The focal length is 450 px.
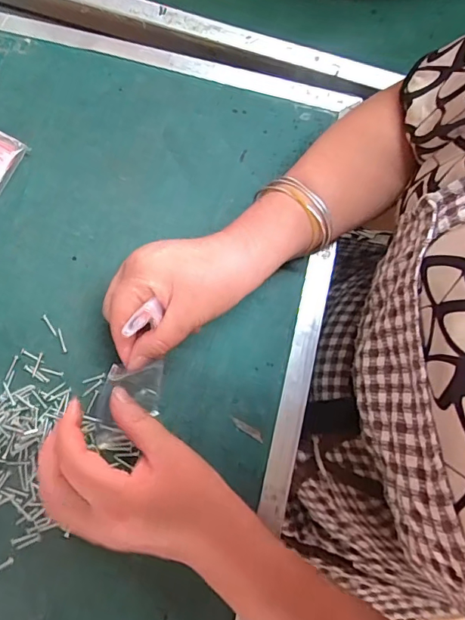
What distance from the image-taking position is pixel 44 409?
1.154ft

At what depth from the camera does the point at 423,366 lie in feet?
0.90

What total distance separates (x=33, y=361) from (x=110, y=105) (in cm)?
24.3

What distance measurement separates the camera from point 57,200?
0.37 meters

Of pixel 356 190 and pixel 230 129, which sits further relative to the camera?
pixel 230 129

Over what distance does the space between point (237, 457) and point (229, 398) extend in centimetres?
4.3

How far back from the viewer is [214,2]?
1.396 ft

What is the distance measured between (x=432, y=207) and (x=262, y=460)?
0.731ft

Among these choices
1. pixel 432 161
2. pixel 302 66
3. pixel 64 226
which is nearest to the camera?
pixel 432 161

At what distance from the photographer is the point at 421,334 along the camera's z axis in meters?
0.28

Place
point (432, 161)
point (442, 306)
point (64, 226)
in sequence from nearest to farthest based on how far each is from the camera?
point (442, 306) < point (432, 161) < point (64, 226)

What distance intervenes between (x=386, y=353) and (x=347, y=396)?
0.254ft

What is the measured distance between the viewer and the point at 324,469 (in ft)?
1.34

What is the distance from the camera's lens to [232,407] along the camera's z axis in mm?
381

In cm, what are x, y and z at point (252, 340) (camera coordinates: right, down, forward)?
(1.1, 2.1, 38.9)

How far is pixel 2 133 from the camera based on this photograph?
35.7 cm

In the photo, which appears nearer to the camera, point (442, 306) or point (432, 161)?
point (442, 306)

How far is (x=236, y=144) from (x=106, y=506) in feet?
1.00

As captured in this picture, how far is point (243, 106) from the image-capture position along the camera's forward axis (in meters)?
0.41

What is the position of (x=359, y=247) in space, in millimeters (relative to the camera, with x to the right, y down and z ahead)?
(134, -75, 525)

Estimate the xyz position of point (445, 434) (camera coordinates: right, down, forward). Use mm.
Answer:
(102, 58, 260)

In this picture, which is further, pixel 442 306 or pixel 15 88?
pixel 15 88

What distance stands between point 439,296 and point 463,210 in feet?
0.16
